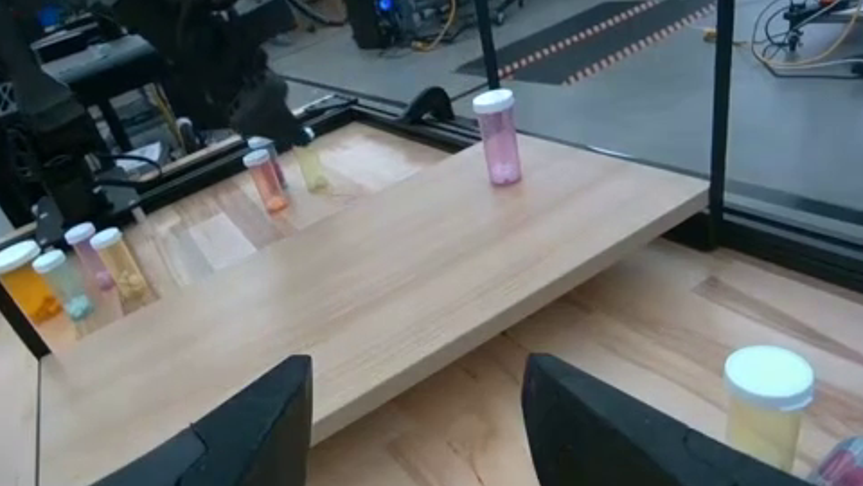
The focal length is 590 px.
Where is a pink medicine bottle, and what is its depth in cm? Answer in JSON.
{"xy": [491, 103], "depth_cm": 38.3}
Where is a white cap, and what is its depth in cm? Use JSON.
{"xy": [766, 369], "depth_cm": 20.4}
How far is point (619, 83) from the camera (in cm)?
305.0
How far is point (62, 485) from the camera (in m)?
0.282
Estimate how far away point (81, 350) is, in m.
0.389
